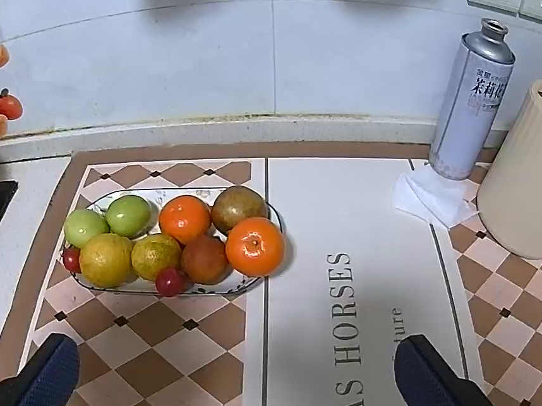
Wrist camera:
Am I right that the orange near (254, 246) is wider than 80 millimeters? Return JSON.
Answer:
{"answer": false}
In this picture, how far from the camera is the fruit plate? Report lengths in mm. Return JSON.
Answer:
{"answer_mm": 434}
